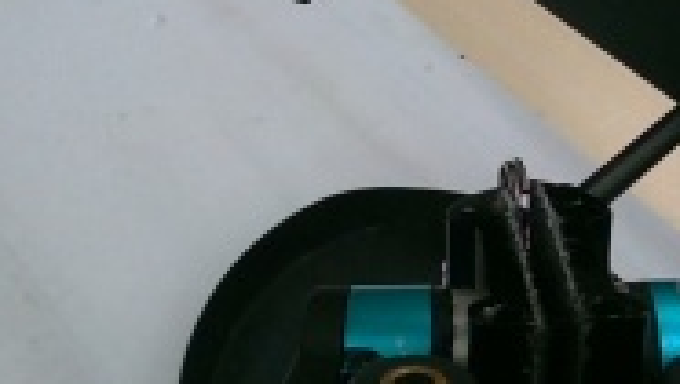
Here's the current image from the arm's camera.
Looking at this photo, what's the depth of the surface at (396, 294)? A rough figure will do. 9 centimeters.
Estimate the distance between the camera and the surface at (323, 93). A rough figure will do. 37 centimeters.
Estimate how far from the lens the surface at (506, 45) is. A rough figure will do. 39 centimeters.
Camera distance of the surface at (393, 16)? A rough figure will do. 39 centimeters.
The surface at (433, 213) and the surface at (594, 312): which one is nearer to the camera? The surface at (594, 312).
Distance of the surface at (308, 246) from the lens? A rough figure will do. 31 centimeters.
how far is the surface at (396, 294) from the surface at (323, 93) in real life
A rough figure will do. 28 centimeters.
how far the surface at (506, 45) from the surface at (433, 213)
A rough figure will do. 13 centimeters.
